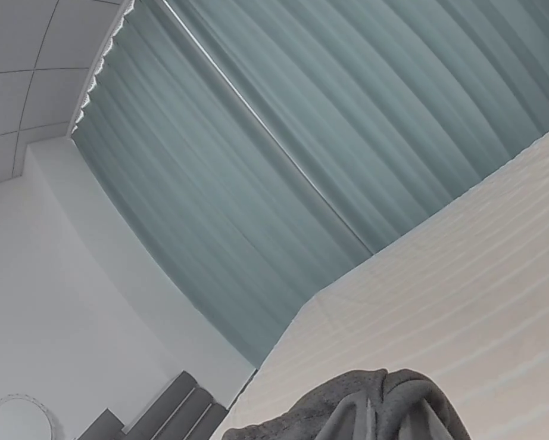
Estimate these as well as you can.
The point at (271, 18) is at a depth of 166.9 cm.
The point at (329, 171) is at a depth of 179.5 cm.
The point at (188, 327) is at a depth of 263.0 cm.
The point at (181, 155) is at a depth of 229.0 cm.
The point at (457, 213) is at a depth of 101.7 cm.
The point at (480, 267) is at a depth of 57.8 cm.
